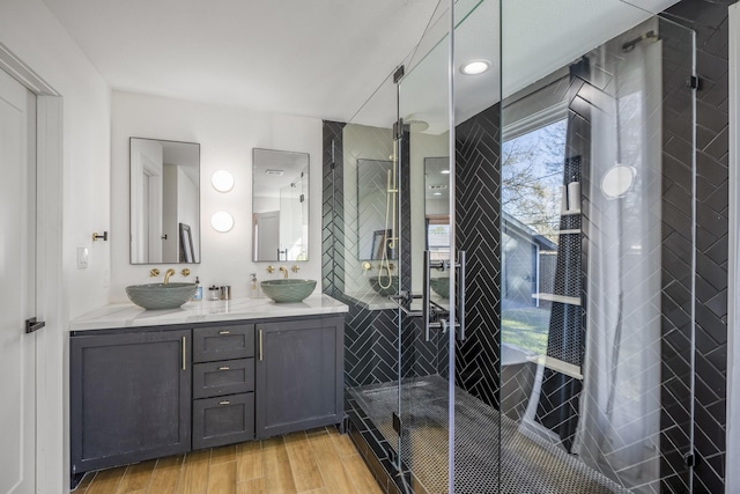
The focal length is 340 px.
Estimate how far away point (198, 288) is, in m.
2.609
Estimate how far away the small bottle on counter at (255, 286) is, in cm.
278.7
